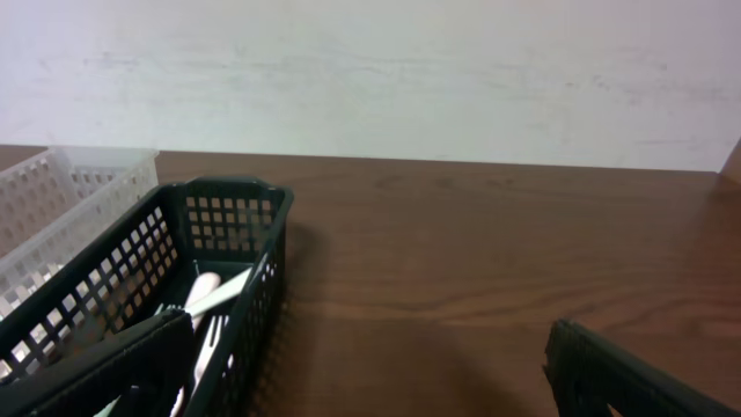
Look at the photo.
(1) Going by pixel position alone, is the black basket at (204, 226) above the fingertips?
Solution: yes
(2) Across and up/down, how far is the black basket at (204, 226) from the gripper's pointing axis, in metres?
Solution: left: 0.159 metres and down: 0.096 metres
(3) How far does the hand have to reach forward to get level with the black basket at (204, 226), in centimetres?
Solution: 24.9 centimetres
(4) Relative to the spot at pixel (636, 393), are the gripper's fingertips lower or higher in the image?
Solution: higher
